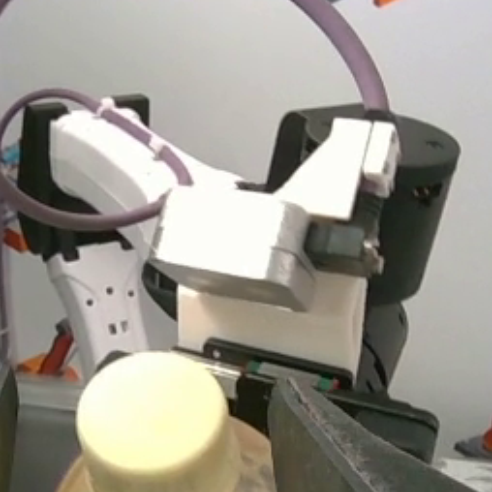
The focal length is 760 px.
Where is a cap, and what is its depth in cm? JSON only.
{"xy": [152, 438], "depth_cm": 13.9}
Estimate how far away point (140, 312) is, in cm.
58.3
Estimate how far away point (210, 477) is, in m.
0.142
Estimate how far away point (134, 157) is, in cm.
45.6
